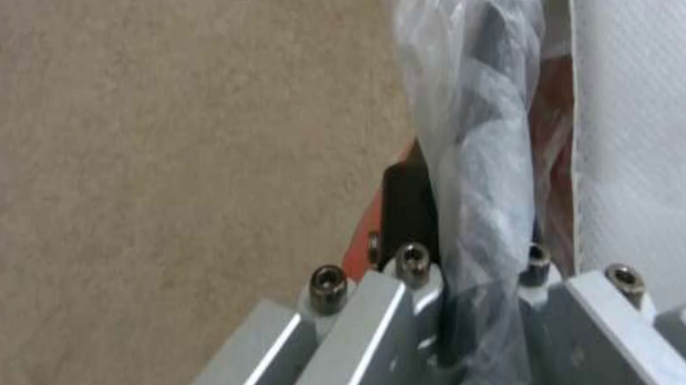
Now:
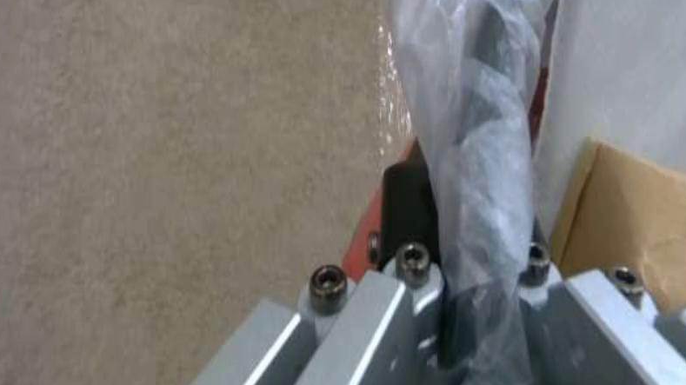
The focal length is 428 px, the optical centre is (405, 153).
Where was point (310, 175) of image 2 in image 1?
[351, 170]
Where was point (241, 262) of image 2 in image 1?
[284, 253]
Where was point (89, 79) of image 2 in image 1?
[142, 67]
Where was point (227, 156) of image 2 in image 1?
[271, 148]
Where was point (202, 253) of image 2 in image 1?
[247, 241]
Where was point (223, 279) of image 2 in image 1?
[267, 268]
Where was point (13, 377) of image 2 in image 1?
[71, 349]
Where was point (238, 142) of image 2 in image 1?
[282, 134]
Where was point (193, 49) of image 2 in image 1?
[240, 42]
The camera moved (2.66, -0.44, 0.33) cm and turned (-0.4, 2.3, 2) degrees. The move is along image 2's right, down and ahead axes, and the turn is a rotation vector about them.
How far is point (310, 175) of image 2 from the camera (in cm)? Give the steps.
Same point in image 1: (351, 170)
Lens distortion: small
Without the rotation = (351, 170) rotated by (0.4, -2.3, -2) degrees = (334, 169)
Disparity in x = 334 - 310 = 24 px
Pixels from centre = 334 - 405 = -71 px
Depth = (focal length × move right - pixels from centre × move ahead) / disparity = (428 × 2.66 - (-71) × 0.33) / 24 = (1138.48 - (-23.43)) / 24 = 1161.91 / 24 = 48.4 cm
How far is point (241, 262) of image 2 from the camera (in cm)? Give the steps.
Same point in image 1: (284, 253)
Lens distortion: small, but non-square pixels can throw off triangulation
Depth ≈ 42.5 cm
